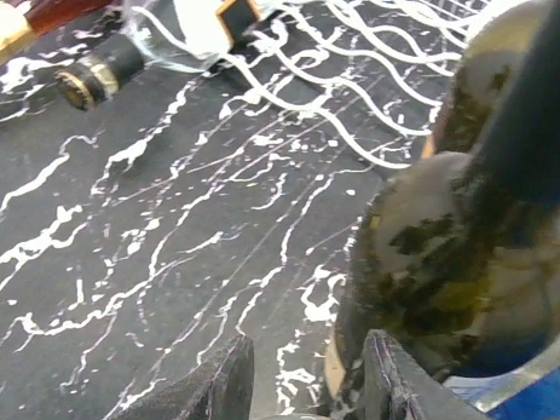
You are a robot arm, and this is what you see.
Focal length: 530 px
To drag the black cap at (91, 80) away from the centre of the photo, which way should it be pulled, left or right?
Answer:
left
Starting from the centre of the picture, which direction leads away from the black cap at (91, 80), right or left?
Answer:
right
Would a gripper nudging the wine bottle at (19, 29) straight to the image's closest side edge push it right or left?
Answer:
left
